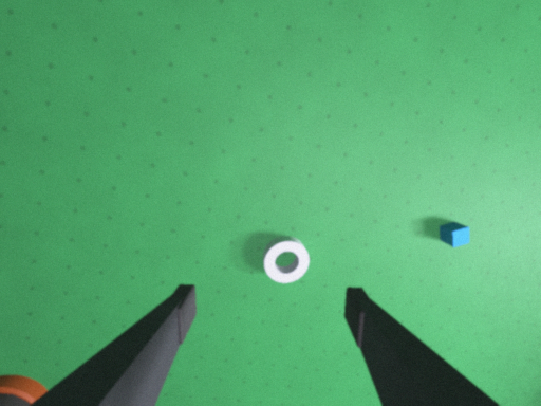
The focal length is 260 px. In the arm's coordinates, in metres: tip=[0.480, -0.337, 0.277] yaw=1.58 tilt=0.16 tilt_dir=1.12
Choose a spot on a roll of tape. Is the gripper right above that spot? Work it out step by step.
Roll of tape: pixel (291, 269)
Spot straight below the gripper: (250, 211)
Gap right in the image: about 0.051 m
Gap up in the image: about -0.078 m
Image right, in the arm's axes = (cos(yaw), sin(yaw)) = (cos(1.58), sin(1.58)) = (-0.009, 1.000)
Image up, in the arm's axes = (-sin(yaw), cos(yaw)) = (-1.000, -0.009)
Move = gap right * image right + gap up * image up = 0.051 * (-0.009, 1.000) + (-0.078) * (-1.000, -0.009) = (0.078, 0.052) m
Goal = tip + move = (0.480, -0.337) + (0.078, 0.052) = (0.558, -0.285) m
Distance to move = sqrt(0.078^2 + 0.052^2) = 0.094 m
Lined up (within 0.02 m)? 0.094 >= 0.02, so no
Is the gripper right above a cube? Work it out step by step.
Cube: pixel (454, 234)
Spot straight below the gripper: (250, 211)
Gap right in the image: about 0.272 m
Gap up in the image: about -0.035 m
Image right, in the arm's axes = (cos(yaw), sin(yaw)) = (cos(1.58), sin(1.58)) = (-0.009, 1.000)
Image up, in the arm's axes = (-sin(yaw), cos(yaw)) = (-1.000, -0.009)
Move = gap right * image right + gap up * image up = 0.272 * (-0.009, 1.000) + (-0.035) * (-1.000, -0.009) = (0.033, 0.272) m
Goal = tip + move = (0.480, -0.337) + (0.033, 0.272) = (0.513, -0.065) m
Distance to move = sqrt(0.033^2 + 0.272^2) = 0.274 m
Lined up (within 0.02 m)? 0.274 >= 0.02, so no
